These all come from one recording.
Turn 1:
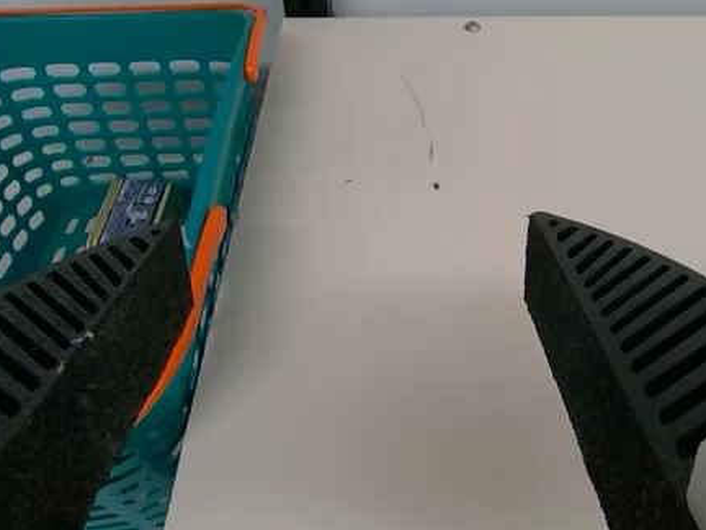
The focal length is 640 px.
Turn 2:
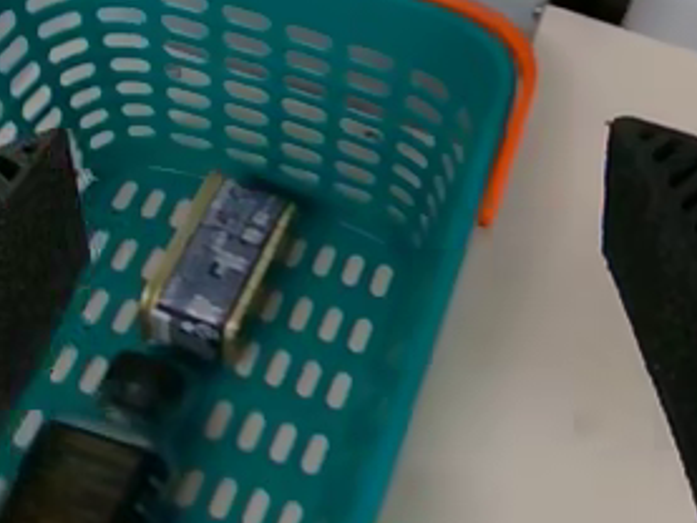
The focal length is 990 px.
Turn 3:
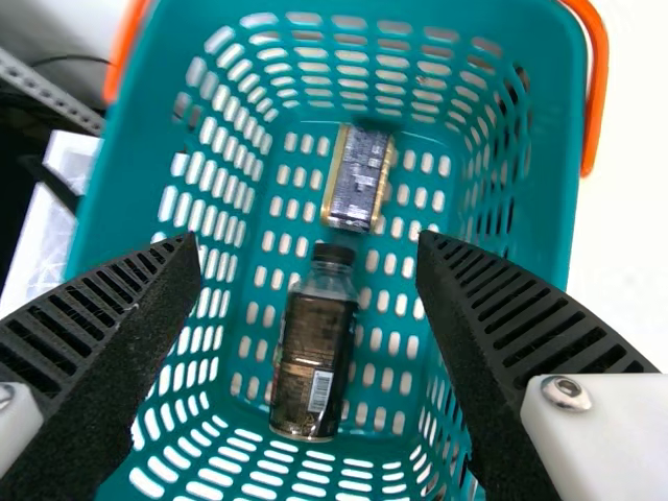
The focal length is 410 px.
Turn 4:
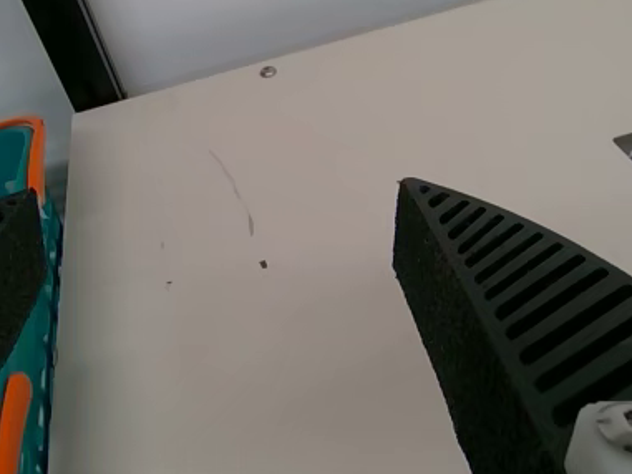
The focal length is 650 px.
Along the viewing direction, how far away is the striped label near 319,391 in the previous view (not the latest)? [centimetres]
33.0
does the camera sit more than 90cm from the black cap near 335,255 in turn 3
No.
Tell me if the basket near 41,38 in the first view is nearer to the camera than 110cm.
Yes.
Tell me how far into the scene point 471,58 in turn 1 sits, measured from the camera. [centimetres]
50.9
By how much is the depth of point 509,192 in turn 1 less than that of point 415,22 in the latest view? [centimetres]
13.1
